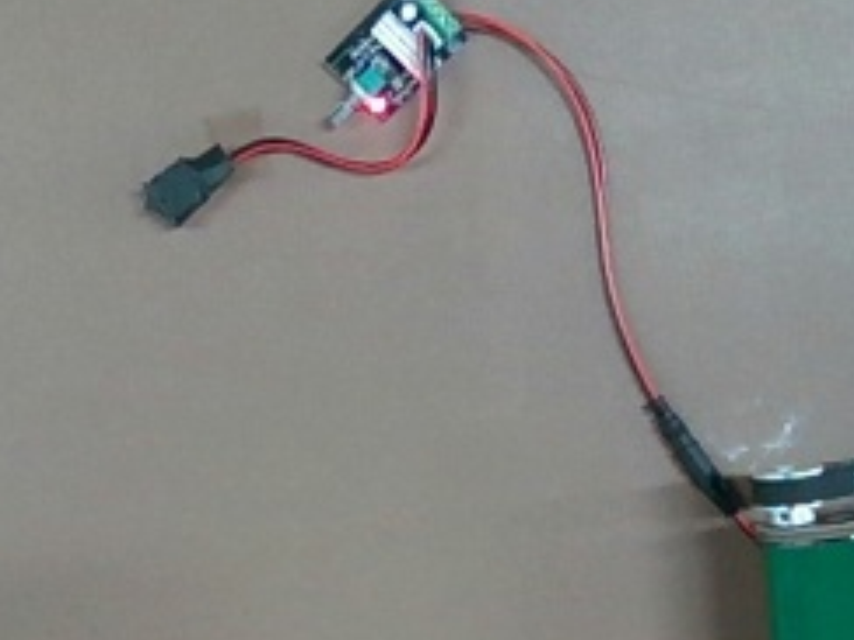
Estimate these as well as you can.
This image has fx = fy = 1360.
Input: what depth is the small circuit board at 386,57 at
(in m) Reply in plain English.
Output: The small circuit board at 386,57 lies at roughly 0.549 m from the camera.
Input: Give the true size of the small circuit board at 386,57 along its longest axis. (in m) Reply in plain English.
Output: The object referred to as the small circuit board at 386,57 is roughly 0.064 m long.
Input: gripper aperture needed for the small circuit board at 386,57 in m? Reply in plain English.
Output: In reality, the small circuit board at 386,57 is 0.035 m wide.
